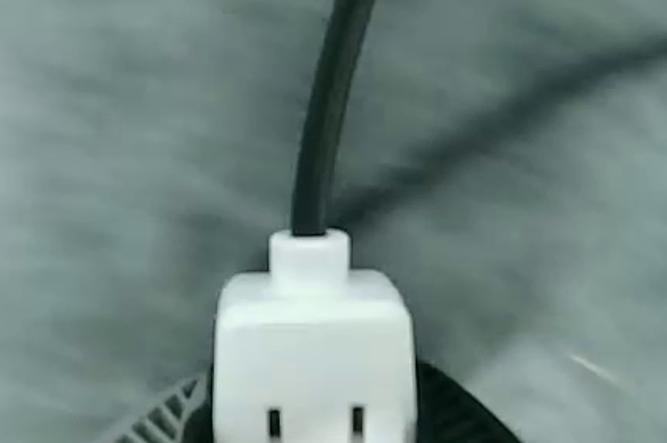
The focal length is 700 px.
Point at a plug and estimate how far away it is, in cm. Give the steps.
Pixel: (313, 334)
Edge pixels: (213, 414), (414, 414)
Size in pixels = 414 - 213 = 201 px
Real size ~ 2.9 cm
Distance from the camera = focal length * real size / size in pixels = 700 * 2.9 / 201 = 10.1 cm
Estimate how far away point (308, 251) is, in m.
0.100
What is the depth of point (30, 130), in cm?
10.2
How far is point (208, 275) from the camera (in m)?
0.111
